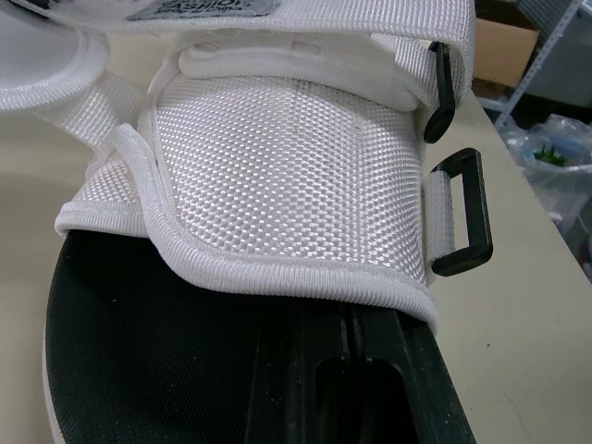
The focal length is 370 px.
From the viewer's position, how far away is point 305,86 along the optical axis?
94mm

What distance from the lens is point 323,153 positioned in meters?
0.082

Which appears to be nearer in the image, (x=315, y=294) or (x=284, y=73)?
(x=315, y=294)

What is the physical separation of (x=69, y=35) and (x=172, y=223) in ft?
0.247

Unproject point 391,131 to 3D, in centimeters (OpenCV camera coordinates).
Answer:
(2.5, -2.4, 9.6)

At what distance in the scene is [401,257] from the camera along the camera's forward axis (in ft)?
0.238

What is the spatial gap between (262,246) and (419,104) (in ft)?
0.218

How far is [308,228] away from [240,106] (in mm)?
41

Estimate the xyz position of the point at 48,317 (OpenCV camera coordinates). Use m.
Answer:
(-0.064, 0.024, 0.092)

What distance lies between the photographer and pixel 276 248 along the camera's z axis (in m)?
0.067

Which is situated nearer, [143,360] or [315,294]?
[315,294]

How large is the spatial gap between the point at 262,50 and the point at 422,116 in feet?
0.160

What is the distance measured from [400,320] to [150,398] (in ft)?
0.198

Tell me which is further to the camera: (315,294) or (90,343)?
(90,343)

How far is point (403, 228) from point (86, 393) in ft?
0.269

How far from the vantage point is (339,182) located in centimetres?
7.8

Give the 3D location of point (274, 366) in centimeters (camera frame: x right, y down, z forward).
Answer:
(-0.4, 2.3, 5.9)

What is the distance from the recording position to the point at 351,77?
0.094m

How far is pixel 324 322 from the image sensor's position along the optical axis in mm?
62

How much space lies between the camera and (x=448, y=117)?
9.9cm

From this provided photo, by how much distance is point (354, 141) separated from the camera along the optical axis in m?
0.088
